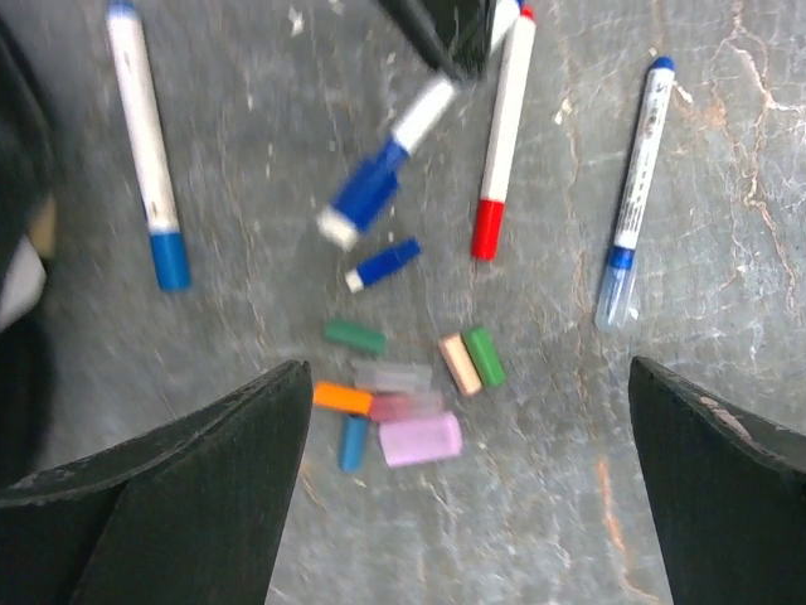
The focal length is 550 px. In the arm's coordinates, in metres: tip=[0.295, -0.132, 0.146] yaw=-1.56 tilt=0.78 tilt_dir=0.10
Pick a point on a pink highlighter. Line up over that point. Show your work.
Pink highlighter: at (421, 440)
Going straight down, the gripper lands at: (493, 312)
Error right in the picture ≈ -0.037 m
Error up in the picture ≈ -0.063 m
Picture right, in the arm's axes = (cos(yaw), sin(yaw)) = (cos(-1.56), sin(-1.56)) = (0.011, -1.000)
Picture up, in the arm's axes = (-sin(yaw), cos(yaw)) = (1.000, 0.011)
Move = error right × picture right + error up × picture up = -0.037 × (0.011, -1.000) + (-0.063) × (1.000, 0.011) = (-0.063, 0.036) m
New position = tip + move = (0.295, -0.132) + (-0.063, 0.036) = (0.232, -0.096) m
Length of the move = √((-0.063)² + 0.036²) = 0.073 m
Lined up before the move (within 0.02 m)? 0.073 ≥ 0.02, so no
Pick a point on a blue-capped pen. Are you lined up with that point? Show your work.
Blue-capped pen: at (617, 286)
Going straight down, the gripper lands at: (493, 312)
Error right in the picture ≈ 0.062 m
Error up in the picture ≈ 0.014 m
Picture right, in the arm's axes = (cos(yaw), sin(yaw)) = (cos(-1.56), sin(-1.56)) = (0.011, -1.000)
Picture up, in the arm's axes = (-sin(yaw), cos(yaw)) = (1.000, 0.011)
Move = error right × picture right + error up × picture up = 0.062 × (0.011, -1.000) + 0.014 × (1.000, 0.011) = (0.015, -0.062) m
New position = tip + move = (0.295, -0.132) + (0.015, -0.062) = (0.310, -0.194) m
Length of the move = √(0.015² + (-0.062)²) = 0.064 m
Lined up (within 0.02 m)? 0.064 ≥ 0.02, so no
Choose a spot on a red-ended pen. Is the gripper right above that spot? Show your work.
Red-ended pen: at (520, 40)
Going straight down, the gripper lands at: (493, 312)
Error right in the picture ≈ 0.013 m
Error up in the picture ≈ 0.133 m
Picture right, in the arm's axes = (cos(yaw), sin(yaw)) = (cos(-1.56), sin(-1.56)) = (0.011, -1.000)
Picture up, in the arm's axes = (-sin(yaw), cos(yaw)) = (1.000, 0.011)
Move = error right × picture right + error up × picture up = 0.013 × (0.011, -1.000) + 0.133 × (1.000, 0.011) = (0.133, -0.012) m
New position = tip + move = (0.295, -0.132) + (0.133, -0.012) = (0.428, -0.144) m
Length of the move = √(0.133² + (-0.012)²) = 0.134 m
Lined up (within 0.02 m)? 0.134 ≥ 0.02, so no
